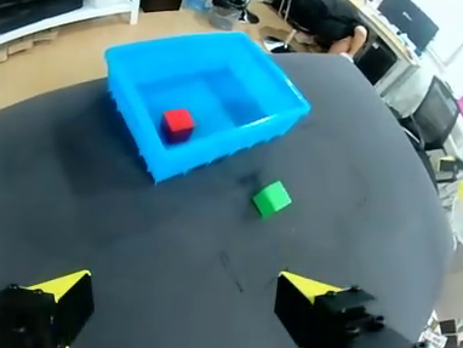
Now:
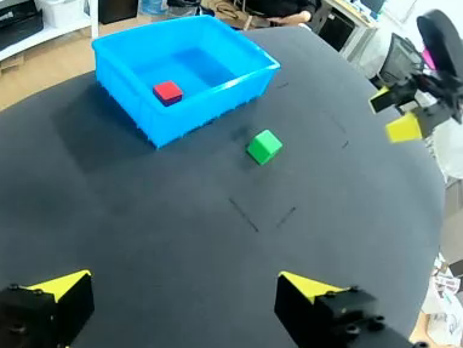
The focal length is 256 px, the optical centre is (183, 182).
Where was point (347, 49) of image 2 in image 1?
[384, 82]
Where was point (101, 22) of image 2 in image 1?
[142, 9]
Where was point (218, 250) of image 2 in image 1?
[195, 304]
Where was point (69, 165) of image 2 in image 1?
[62, 185]
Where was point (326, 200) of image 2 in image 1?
[323, 265]
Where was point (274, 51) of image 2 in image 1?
[307, 88]
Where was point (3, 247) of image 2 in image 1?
out of view
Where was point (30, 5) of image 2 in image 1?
out of view
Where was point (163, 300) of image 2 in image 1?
[128, 341]
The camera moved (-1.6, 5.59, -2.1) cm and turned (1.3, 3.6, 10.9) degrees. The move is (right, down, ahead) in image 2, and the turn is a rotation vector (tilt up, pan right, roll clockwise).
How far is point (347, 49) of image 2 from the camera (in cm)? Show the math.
In image 1: (384, 82)
Lens distortion: too large to triangulate
Depth: about 183.2 cm
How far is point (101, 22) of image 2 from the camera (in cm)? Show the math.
In image 1: (142, 9)
Lens distortion: too large to triangulate
Depth: about 166.6 cm
